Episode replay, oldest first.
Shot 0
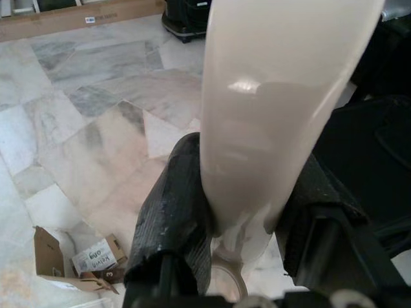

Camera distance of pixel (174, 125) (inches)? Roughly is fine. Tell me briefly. Approximately 41 inches.
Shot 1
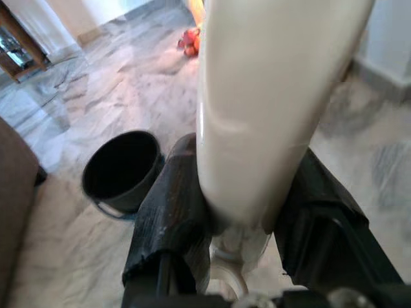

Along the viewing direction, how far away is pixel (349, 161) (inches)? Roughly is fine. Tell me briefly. Around 35 inches.
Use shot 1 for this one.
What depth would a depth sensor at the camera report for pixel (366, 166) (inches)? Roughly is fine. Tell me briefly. Approximately 34 inches.
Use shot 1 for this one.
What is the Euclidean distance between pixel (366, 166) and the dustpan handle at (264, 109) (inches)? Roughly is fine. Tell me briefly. Roughly 37 inches in a straight line.
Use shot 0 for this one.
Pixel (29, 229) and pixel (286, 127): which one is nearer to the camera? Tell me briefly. Pixel (286, 127) is in front.
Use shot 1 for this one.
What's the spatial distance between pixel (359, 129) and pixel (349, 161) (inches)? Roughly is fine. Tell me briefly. About 6 inches.
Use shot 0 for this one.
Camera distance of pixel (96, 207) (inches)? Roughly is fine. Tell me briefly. Depth: 33 inches.
